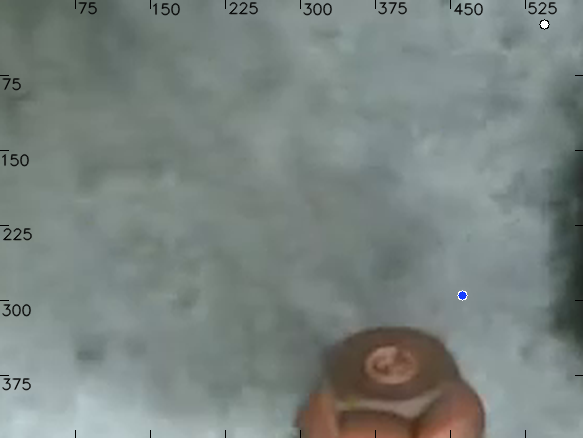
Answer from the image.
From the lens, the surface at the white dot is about 11cm away.
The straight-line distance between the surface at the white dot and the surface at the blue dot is 4cm.
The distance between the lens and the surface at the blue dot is 12cm.
